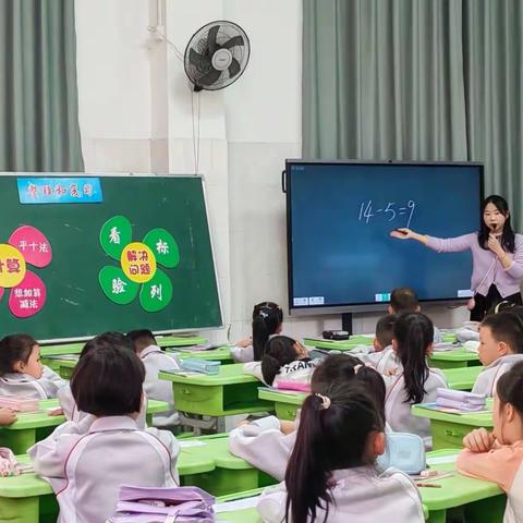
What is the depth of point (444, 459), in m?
5.017
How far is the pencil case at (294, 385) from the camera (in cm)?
693.7
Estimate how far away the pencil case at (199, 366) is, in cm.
795.7
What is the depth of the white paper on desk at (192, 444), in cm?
536.6
